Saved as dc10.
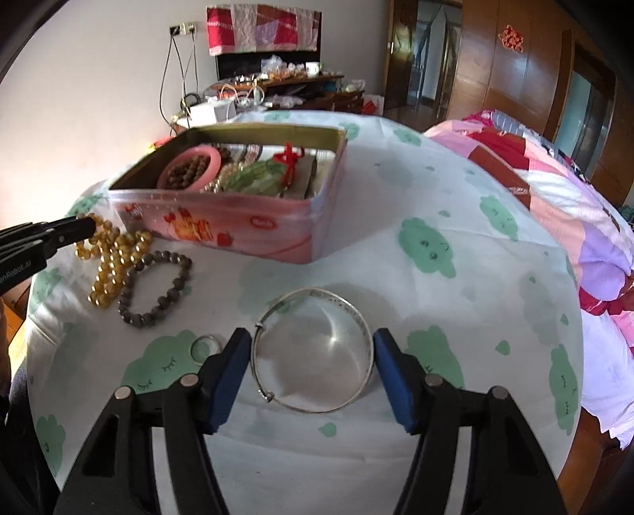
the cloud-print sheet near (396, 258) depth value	16.6 centimetres
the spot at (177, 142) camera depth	23.2 centimetres
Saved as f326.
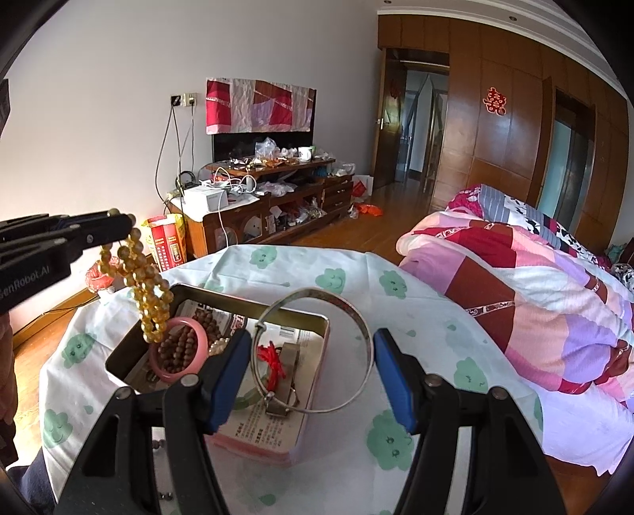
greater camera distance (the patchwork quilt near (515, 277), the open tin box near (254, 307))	the patchwork quilt
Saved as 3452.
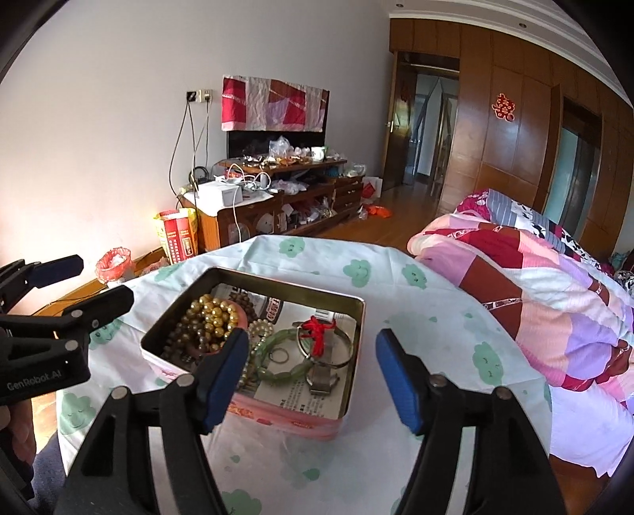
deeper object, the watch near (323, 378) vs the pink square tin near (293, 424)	the watch
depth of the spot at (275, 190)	134.1 centimetres
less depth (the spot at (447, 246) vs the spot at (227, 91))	the spot at (447, 246)
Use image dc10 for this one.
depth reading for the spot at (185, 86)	100.1 centimetres
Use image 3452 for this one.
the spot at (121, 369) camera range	18.8 centimetres
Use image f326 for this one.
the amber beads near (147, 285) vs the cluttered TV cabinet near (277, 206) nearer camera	the amber beads
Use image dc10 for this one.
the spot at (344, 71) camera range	179.3 centimetres
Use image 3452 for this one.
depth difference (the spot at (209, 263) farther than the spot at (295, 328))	10.2 centimetres
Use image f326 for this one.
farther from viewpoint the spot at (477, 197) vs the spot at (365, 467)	the spot at (477, 197)
